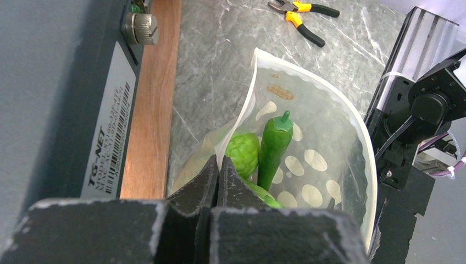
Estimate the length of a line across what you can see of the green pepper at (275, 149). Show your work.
Actual span ~ 2.9 cm
Endpoints: (260, 146), (285, 152)
Span in the image = sqrt((285 - 260)**2 + (152 - 146)**2) = 26 px
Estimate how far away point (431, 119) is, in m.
0.29
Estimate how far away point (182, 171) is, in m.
0.35
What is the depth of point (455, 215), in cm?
35.8
